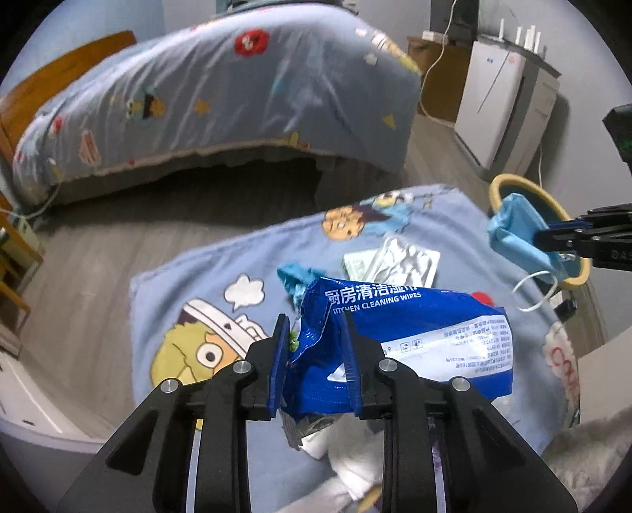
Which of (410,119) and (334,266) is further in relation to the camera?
(410,119)

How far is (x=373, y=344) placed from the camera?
92 millimetres

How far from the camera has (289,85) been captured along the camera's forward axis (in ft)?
1.291

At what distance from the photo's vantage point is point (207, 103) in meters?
0.422

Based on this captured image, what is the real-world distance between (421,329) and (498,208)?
30.2cm

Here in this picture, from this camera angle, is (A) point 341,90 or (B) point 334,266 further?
(A) point 341,90

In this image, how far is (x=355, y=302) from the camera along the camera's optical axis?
12.8cm

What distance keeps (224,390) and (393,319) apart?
9.3 cm

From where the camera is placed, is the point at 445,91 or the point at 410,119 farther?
the point at 445,91

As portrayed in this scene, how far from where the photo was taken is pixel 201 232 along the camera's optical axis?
0.621m

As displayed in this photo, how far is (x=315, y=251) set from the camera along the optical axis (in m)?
0.289

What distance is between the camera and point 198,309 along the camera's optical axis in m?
0.244

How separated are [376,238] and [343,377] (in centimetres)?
21.9

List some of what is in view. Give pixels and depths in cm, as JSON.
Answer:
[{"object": "patterned blue bed cover", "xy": [221, 103], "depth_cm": 42.3}, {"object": "crumpled blue plastic wipes packet", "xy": [415, 336], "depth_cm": 11.8}]

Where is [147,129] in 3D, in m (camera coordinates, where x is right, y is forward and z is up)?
(-0.449, 0.460, 0.350)

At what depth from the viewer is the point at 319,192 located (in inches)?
25.15

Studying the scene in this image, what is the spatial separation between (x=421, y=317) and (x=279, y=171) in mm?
753

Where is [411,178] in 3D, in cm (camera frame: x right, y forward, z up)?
(32.6, 75.9, 28.3)
